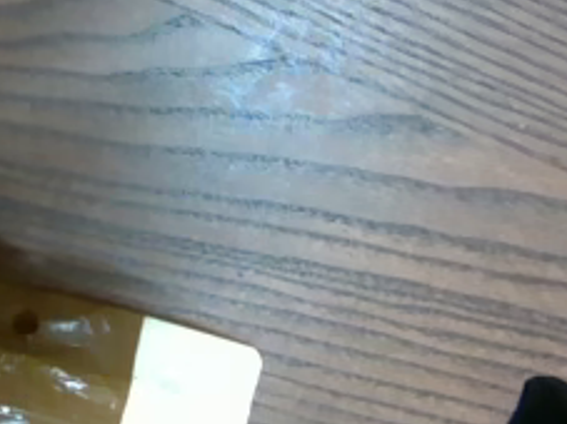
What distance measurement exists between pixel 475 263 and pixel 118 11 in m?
0.144

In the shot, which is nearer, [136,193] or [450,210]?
[136,193]

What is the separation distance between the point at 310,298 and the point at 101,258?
7.0 centimetres

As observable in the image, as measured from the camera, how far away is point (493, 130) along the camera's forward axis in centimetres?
28.0

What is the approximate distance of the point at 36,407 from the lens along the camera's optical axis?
22.9 cm

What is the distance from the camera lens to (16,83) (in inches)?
9.31

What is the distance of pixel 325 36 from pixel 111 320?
0.111 m

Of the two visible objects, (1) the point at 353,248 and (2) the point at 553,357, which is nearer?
(1) the point at 353,248

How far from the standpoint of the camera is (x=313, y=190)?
269mm

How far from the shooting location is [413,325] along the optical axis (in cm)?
28.7

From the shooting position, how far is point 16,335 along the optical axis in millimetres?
230

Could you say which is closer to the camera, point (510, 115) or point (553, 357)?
point (510, 115)

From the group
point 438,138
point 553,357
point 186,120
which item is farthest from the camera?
point 553,357

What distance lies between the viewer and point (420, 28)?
0.267 metres

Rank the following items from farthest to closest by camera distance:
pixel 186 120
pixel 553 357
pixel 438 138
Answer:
1. pixel 553 357
2. pixel 438 138
3. pixel 186 120

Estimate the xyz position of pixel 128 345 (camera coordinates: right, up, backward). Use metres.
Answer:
(-0.047, -0.040, -0.246)

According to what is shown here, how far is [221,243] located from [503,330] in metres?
0.101

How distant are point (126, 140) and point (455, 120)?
0.107 m

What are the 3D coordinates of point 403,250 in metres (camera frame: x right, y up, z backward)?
(0.037, -0.012, -0.281)

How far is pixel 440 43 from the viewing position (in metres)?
0.270

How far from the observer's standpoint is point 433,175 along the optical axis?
10.95 inches

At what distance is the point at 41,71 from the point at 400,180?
0.396ft

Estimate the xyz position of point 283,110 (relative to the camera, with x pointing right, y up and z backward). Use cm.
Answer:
(-0.1, 3.2, -26.1)
